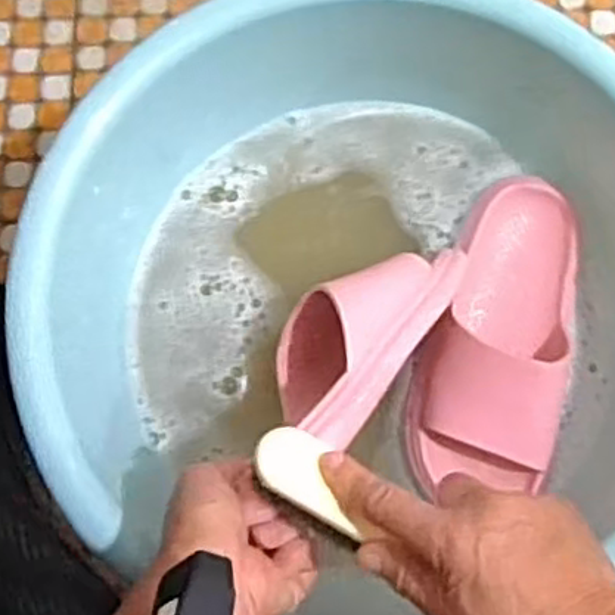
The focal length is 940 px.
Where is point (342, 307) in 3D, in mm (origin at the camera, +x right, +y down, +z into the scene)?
(22, 0, 587)

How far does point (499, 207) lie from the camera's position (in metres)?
0.700

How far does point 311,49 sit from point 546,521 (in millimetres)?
422

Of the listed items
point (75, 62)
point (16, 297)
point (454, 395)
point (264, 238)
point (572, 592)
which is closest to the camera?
point (572, 592)

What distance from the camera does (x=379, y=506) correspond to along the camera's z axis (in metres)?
0.457

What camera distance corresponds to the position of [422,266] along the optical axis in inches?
25.17

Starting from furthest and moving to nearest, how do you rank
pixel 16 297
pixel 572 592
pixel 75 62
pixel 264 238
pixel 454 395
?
1. pixel 75 62
2. pixel 264 238
3. pixel 454 395
4. pixel 16 297
5. pixel 572 592

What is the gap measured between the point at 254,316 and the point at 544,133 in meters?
0.255

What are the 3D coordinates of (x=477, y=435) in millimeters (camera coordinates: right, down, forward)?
(116, 88, 643)

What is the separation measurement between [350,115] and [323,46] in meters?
0.056

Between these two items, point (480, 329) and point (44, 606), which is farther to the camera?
point (480, 329)

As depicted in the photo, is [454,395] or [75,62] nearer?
[454,395]

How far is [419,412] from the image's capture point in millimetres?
664

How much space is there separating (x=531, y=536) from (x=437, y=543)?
44mm

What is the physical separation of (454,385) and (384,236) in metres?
0.134

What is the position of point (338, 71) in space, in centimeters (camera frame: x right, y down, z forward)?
(2.4, -18.6, 73.4)

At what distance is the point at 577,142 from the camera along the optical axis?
66.6 centimetres

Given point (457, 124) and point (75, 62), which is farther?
point (75, 62)

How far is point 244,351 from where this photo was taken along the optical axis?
69.9cm

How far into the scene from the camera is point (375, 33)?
2.264ft

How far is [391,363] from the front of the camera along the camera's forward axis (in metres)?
0.585

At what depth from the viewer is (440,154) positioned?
727 mm

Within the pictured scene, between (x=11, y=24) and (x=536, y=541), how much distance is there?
76.6 centimetres
